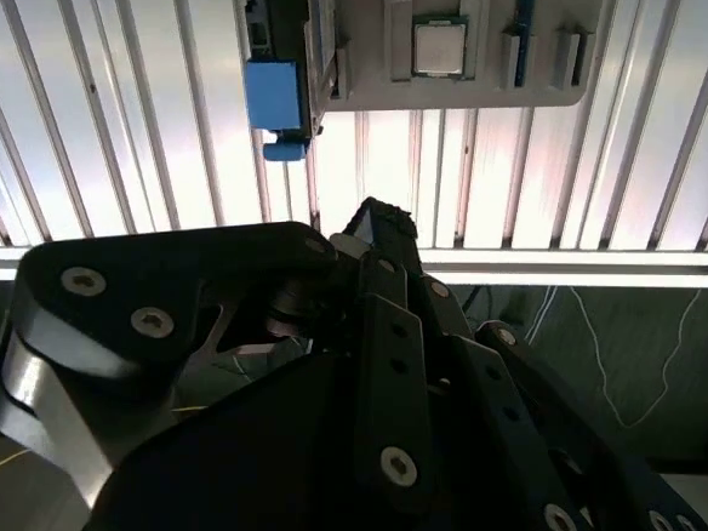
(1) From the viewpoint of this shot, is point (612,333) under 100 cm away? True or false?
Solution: false
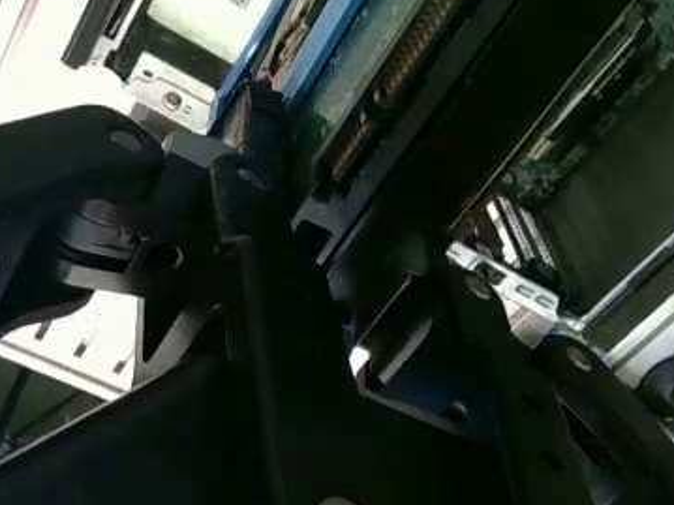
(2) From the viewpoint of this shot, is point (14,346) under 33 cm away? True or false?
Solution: false
